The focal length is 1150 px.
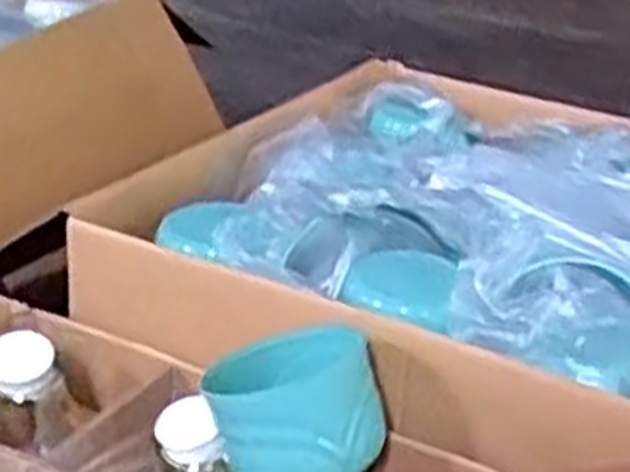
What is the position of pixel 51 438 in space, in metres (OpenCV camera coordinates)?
(-0.184, 0.142, 0.819)

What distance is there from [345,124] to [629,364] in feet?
1.71

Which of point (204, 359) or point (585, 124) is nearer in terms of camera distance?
point (204, 359)

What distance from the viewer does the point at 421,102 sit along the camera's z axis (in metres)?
1.14

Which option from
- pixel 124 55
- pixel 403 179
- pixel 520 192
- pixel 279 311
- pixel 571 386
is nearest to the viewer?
pixel 571 386

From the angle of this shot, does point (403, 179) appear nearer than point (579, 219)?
No

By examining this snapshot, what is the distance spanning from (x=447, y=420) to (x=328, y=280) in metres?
0.16

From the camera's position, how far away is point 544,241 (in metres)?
0.81

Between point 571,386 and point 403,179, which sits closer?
point 571,386

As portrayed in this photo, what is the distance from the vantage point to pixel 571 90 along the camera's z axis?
2776 mm

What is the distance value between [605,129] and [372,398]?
458 millimetres

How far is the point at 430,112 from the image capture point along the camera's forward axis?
113.6 cm

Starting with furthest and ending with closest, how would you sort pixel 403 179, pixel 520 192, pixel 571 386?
pixel 403 179, pixel 520 192, pixel 571 386

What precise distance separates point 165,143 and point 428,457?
2.961ft

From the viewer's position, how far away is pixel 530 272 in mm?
812

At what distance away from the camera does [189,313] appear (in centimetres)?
82.3

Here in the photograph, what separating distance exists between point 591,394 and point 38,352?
1.244ft

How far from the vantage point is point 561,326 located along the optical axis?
0.72 m

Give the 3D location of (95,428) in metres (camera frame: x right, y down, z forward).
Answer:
(-0.150, 0.132, 0.801)

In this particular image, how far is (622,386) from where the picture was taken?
27.52 inches

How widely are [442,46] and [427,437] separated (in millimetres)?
2087

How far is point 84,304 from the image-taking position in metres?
0.86

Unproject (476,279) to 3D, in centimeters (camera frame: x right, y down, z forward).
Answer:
(10.7, 2.9, 75.5)
